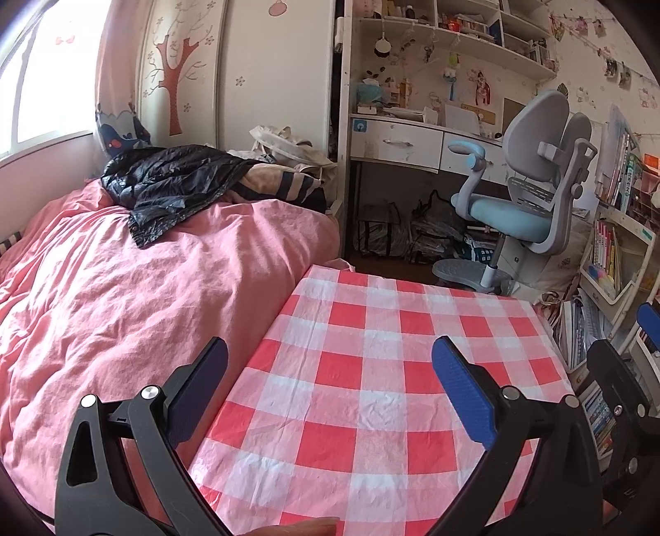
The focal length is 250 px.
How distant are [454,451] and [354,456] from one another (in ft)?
0.36

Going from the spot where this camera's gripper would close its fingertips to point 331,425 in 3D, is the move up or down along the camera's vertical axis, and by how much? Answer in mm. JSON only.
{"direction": "down", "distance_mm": 133}

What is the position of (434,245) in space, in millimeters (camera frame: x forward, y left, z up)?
(1381, -610, 133)

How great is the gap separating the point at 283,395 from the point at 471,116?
5.559 feet

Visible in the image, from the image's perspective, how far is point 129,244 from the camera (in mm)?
422

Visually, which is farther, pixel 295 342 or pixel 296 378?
pixel 295 342

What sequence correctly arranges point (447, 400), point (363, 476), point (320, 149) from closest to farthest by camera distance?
1. point (363, 476)
2. point (447, 400)
3. point (320, 149)

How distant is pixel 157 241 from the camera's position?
17.64 inches

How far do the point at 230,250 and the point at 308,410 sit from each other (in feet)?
1.03

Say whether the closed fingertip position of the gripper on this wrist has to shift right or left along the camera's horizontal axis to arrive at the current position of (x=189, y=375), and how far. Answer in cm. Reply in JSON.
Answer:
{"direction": "left", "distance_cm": 5.0}

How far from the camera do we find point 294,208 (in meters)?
0.62

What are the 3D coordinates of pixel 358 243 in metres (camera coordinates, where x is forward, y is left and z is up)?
(1.440, -0.171, 0.140)

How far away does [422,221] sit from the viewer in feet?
4.73

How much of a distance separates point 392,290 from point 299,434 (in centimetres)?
30.9

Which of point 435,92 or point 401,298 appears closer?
point 401,298

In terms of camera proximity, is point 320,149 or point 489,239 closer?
point 320,149

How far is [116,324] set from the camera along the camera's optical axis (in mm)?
246

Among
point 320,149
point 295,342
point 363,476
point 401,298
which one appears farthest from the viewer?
point 320,149

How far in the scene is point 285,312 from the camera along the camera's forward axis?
38.6 cm

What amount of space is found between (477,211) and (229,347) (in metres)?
0.78

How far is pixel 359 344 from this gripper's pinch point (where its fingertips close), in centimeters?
22.9

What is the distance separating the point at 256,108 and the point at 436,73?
1.10 m

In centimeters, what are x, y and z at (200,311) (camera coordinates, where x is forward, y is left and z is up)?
(30.3, 16.8, -5.7)

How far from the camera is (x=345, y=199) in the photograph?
1.11 metres

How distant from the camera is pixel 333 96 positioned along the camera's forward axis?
914 millimetres

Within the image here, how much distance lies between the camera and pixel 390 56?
112.4 cm

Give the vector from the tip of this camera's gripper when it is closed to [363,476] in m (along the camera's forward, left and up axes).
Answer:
(0.052, -0.034, -0.164)
